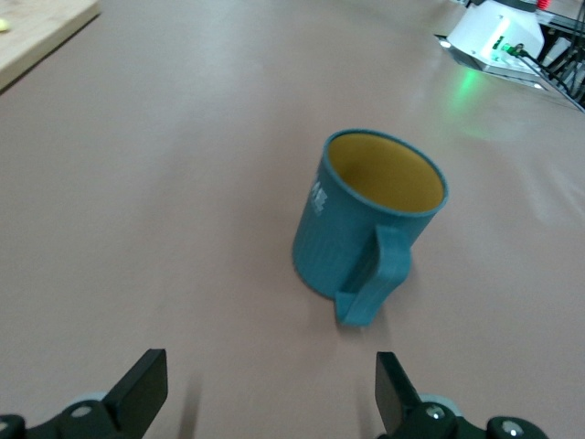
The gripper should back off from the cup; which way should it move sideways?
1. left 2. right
1
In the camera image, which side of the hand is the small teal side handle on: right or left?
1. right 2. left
1
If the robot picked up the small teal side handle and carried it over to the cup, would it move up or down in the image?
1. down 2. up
2
